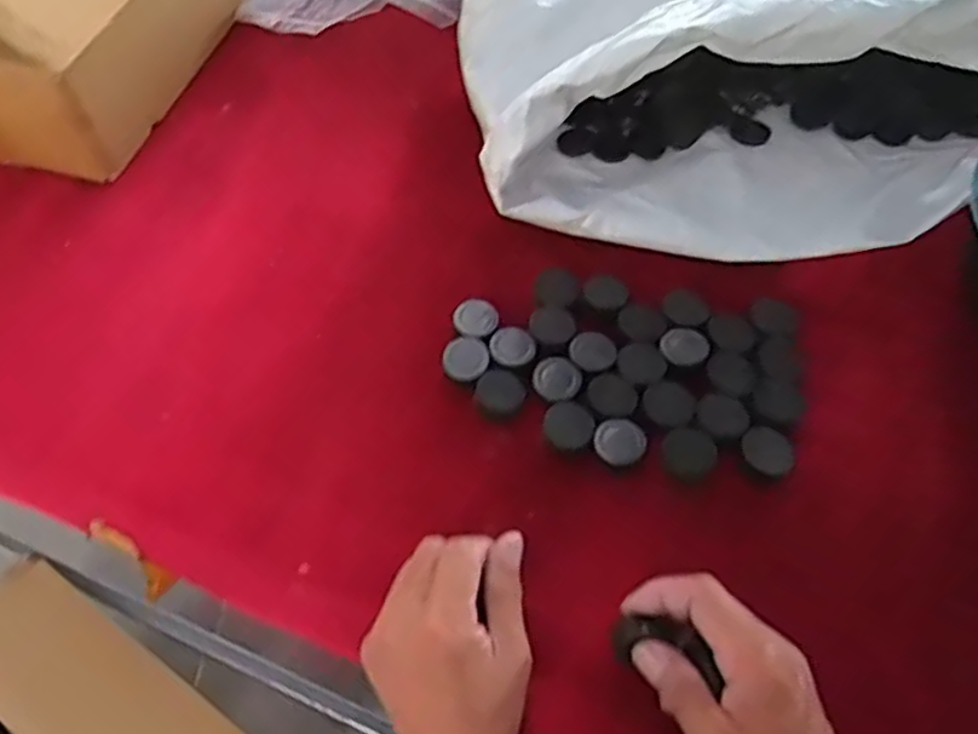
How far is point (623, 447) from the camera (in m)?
0.483
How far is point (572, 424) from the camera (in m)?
0.488
